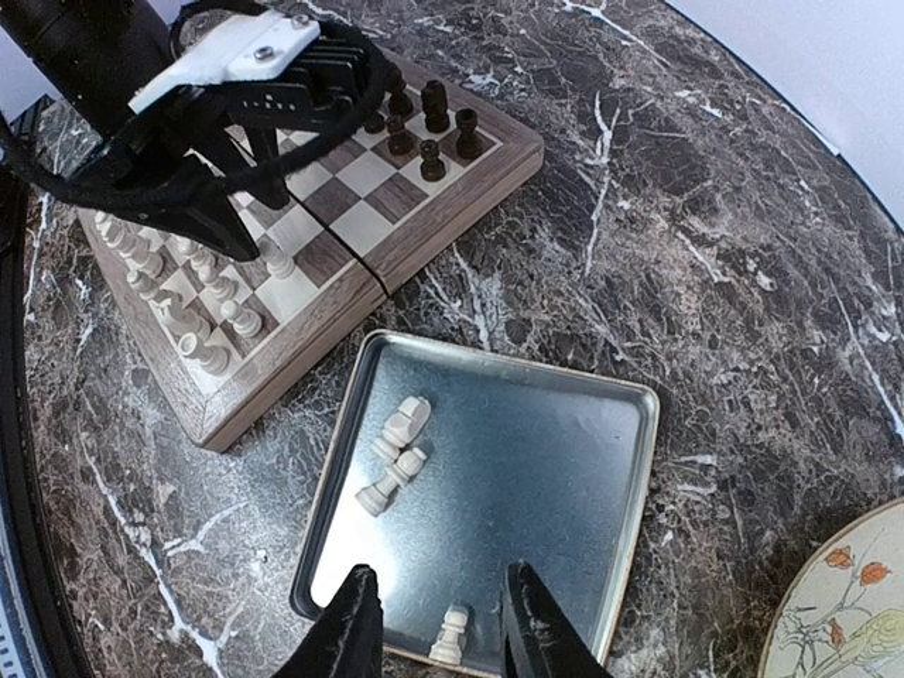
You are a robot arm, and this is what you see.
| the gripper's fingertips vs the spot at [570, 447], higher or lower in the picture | lower |
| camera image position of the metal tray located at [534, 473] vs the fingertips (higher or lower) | higher |
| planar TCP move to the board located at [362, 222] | left: 1.9 inches, up: 1.1 inches |
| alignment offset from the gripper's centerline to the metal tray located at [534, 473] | right: 2.0 inches, down: 3.3 inches |
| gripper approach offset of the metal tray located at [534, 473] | 5.1 inches |
